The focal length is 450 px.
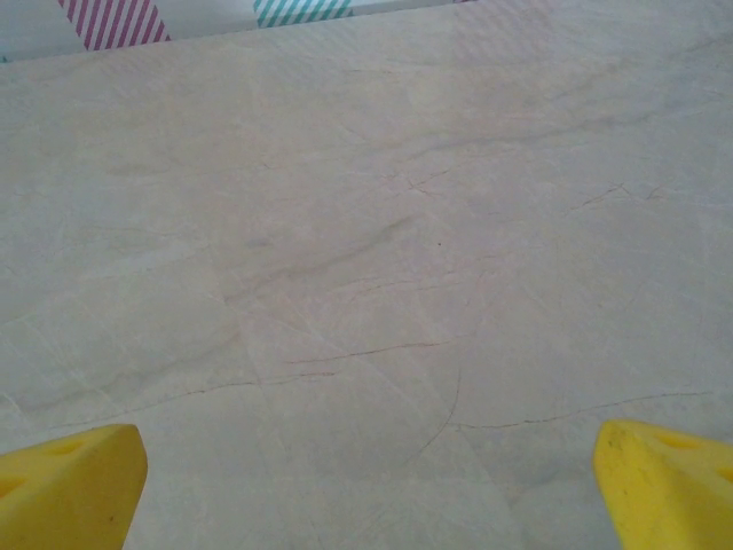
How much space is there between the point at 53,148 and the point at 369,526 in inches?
12.61

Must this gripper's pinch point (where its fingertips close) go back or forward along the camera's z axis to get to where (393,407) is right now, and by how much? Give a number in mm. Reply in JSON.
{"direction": "forward", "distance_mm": 68}

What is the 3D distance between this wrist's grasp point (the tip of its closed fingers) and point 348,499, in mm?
63

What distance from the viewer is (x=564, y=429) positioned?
14.8cm

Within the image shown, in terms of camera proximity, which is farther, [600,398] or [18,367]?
[18,367]

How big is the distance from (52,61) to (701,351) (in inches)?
20.61

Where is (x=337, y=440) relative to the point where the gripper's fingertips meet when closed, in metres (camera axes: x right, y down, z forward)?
(-0.010, 0.022, 0.063)

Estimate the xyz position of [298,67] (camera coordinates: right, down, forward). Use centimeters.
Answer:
(-4.7, -15.5, 33.2)

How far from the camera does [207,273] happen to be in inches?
8.43

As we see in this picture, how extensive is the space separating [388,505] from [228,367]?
0.082m

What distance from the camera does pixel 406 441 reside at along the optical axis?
0.153m

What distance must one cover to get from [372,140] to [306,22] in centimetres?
21.5

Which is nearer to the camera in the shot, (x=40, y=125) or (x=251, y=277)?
(x=251, y=277)

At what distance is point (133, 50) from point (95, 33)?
0.062 m

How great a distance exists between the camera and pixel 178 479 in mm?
155

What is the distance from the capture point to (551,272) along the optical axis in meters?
0.188

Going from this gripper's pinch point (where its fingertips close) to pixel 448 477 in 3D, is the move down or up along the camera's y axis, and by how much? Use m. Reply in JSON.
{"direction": "down", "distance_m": 0.029}

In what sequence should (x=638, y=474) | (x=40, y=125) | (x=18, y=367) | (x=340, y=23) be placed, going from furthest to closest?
(x=340, y=23) > (x=40, y=125) > (x=18, y=367) > (x=638, y=474)

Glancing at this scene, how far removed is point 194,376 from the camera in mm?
180

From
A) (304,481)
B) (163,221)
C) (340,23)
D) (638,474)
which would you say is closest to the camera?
(638,474)

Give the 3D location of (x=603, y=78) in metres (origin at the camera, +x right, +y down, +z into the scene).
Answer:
(0.147, -0.120, 0.270)

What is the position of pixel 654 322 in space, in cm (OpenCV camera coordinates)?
(11.0, 1.7, 16.7)

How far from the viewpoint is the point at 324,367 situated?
0.175 meters

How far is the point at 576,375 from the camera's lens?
0.159 m

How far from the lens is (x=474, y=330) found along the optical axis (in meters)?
0.176

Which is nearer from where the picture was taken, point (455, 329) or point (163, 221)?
point (455, 329)

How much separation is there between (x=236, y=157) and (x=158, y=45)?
0.212m
